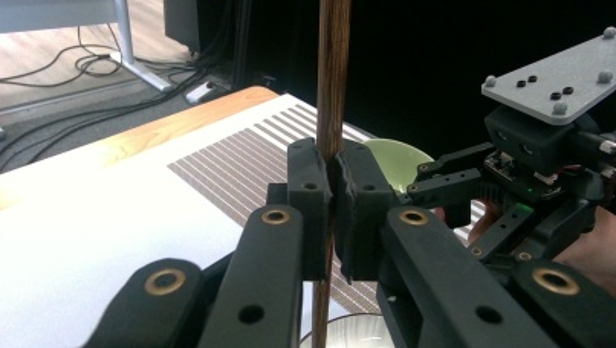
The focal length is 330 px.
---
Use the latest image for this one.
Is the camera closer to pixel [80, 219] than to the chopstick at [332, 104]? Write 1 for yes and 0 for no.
0
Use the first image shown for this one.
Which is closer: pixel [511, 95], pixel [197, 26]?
pixel [511, 95]
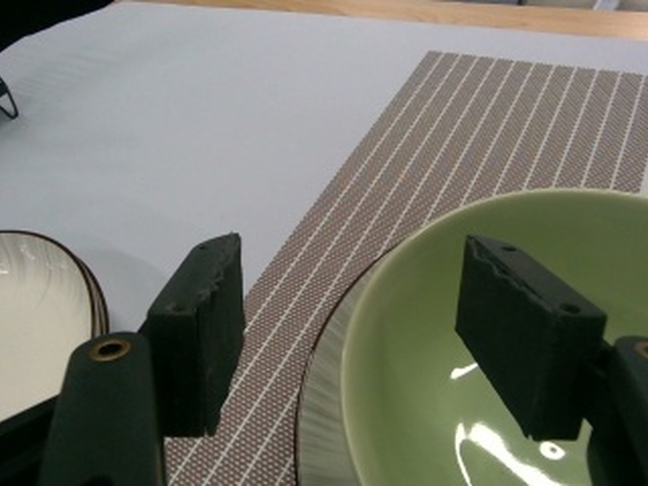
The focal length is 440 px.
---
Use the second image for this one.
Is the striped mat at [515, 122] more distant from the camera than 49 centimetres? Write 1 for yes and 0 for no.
0
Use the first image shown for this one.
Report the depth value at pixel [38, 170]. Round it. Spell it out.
forty centimetres
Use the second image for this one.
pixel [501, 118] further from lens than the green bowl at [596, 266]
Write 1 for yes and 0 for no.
1
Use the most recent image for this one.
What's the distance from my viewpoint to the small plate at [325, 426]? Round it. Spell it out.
fifteen centimetres
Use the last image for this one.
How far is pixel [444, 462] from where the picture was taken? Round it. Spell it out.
fifteen centimetres
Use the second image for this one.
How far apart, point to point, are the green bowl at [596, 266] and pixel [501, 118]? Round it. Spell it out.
sixteen centimetres
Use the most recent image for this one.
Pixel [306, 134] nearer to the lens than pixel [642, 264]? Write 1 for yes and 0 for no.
0
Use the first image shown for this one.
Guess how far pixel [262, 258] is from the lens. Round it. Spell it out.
six centimetres
